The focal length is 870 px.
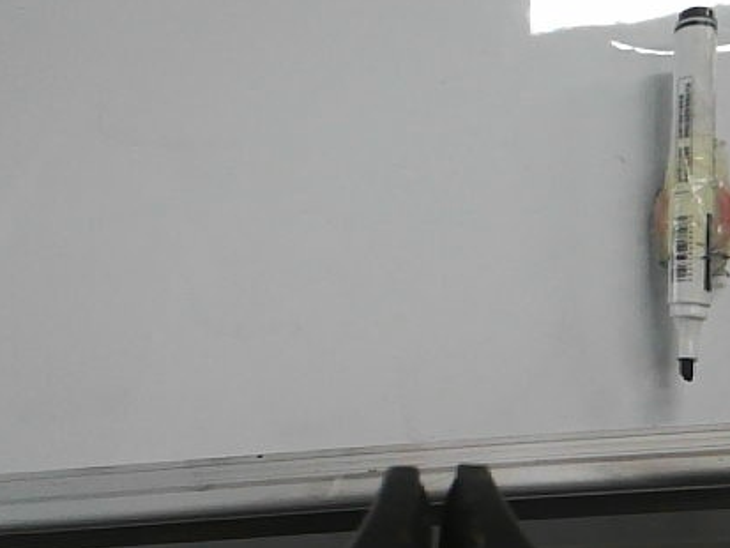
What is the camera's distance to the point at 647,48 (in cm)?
34.1

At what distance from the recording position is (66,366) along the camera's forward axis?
0.334 meters

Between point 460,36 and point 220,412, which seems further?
point 460,36

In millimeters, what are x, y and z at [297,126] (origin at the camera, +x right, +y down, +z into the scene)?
(-26, -59, 350)

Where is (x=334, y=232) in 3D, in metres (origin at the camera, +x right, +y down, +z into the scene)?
(-0.011, -0.016, 0.336)

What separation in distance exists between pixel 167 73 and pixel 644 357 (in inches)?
8.63

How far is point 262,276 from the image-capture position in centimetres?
33.5

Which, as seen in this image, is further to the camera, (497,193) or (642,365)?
(497,193)

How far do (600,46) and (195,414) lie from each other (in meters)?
0.211

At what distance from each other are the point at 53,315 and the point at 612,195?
21.6 cm

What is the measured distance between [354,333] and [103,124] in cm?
13.4

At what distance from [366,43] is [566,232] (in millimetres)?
112

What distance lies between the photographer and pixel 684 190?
30.3 centimetres

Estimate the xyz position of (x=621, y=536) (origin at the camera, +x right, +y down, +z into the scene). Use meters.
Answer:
(0.095, 0.097, 0.317)

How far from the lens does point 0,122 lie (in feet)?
1.199

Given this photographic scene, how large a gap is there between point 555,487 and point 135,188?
0.196 m

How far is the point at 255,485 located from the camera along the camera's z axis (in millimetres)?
313

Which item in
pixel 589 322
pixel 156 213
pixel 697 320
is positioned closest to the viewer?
pixel 697 320

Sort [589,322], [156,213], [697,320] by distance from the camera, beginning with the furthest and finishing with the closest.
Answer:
[156,213]
[589,322]
[697,320]

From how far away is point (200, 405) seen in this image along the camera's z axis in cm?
32.4

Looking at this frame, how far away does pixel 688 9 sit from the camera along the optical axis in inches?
13.13

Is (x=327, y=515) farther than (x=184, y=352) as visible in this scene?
No

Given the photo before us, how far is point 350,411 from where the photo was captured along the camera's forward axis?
318 mm
